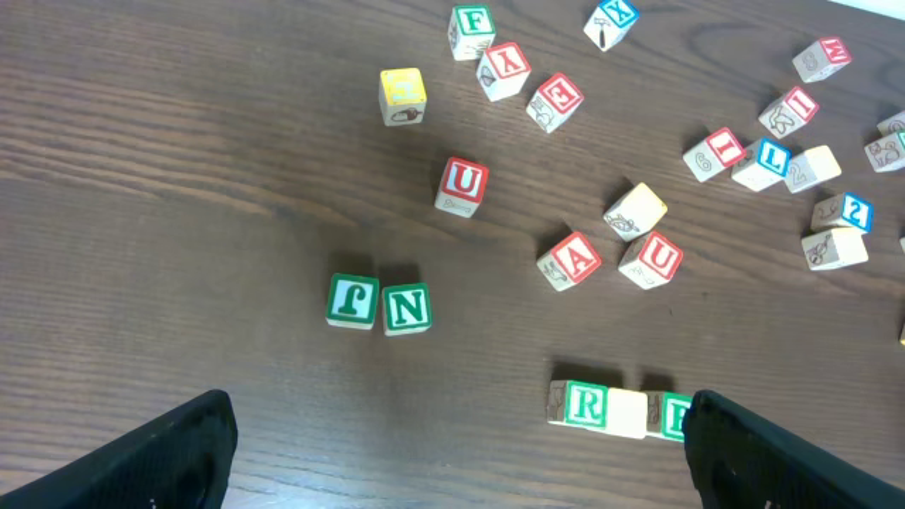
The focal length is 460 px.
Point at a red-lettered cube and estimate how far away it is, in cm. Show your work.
Location: (463, 183)
Opposite edges: (454, 214), (470, 161)
Apparent size = √((470 - 454)² + (214 - 161)²) = 55 px
Physical size ≈ 4.0 cm
Distance = focal length × physical size / apparent size = 460 × 4.0 / 55 = 33.5 cm
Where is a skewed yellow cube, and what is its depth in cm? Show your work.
Location: (403, 96)
Opposite edges: (400, 70), (404, 124)
Apparent size = √((404 - 400)² + (124 - 70)²) = 54 px
Physical size ≈ 3.9 cm
Distance = focal length × physical size / apparent size = 460 × 3.9 / 54 = 33.2 cm
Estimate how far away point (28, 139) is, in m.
0.309
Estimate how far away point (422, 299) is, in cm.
30.2
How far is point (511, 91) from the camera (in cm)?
38.5
